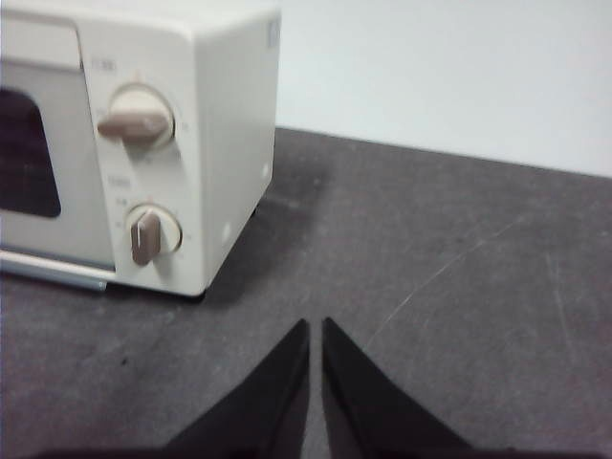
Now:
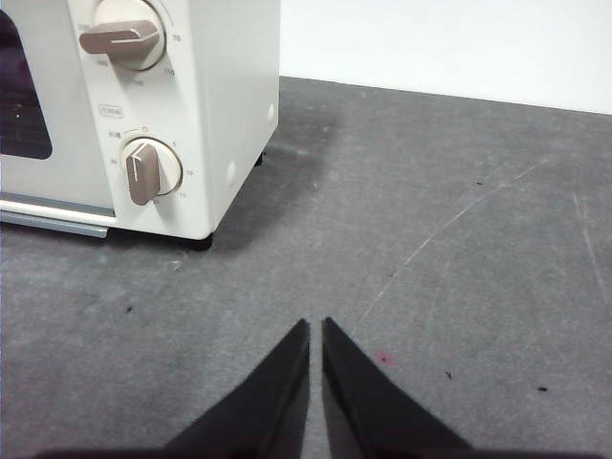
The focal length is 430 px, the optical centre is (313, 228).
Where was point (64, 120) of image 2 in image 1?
[75, 186]
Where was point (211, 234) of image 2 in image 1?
[205, 291]
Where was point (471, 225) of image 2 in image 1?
[450, 282]
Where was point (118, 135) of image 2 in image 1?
[124, 202]
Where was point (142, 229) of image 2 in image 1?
[139, 284]
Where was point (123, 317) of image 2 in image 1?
[118, 370]
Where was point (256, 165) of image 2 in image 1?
[250, 219]
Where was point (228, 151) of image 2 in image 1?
[224, 213]
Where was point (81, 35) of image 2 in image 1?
[99, 125]
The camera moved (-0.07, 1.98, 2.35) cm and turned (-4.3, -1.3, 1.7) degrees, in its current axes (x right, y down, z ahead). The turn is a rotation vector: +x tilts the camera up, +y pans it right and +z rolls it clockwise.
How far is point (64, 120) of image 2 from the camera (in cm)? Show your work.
Same point in image 1: (75, 186)
Lens distortion: small
Without the rotation = (75, 186) rotated by (4.3, 1.3, -1.7) degrees = (84, 161)
Disparity in y = 161 - 120 = 41 px
Pixels from centre = 161 - 228 = -67 px
Depth = (focal length × move down - pixels from centre × move ahead) / disparity = (430 × 1.98 - (-67) × 2.35) / 41 = (851.4 - (-157.45)) / 41 = 1008.85 / 41 = 24.6 cm
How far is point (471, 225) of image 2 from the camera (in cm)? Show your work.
Same point in image 1: (450, 282)
Lens distortion: small
Without the rotation = (450, 282) rotated by (4.3, 1.3, -1.7) degrees = (461, 246)
Disparity in y = 246 - 225 = 21 px
Pixels from centre = 246 - 228 = 18 px
Depth = (focal length × move down - pixels from centre × move ahead) / disparity = (430 × 1.98 - 18 × 2.35) / 21 = (851.4 - 42.3) / 21 = 809.1 / 21 = 38.5 cm
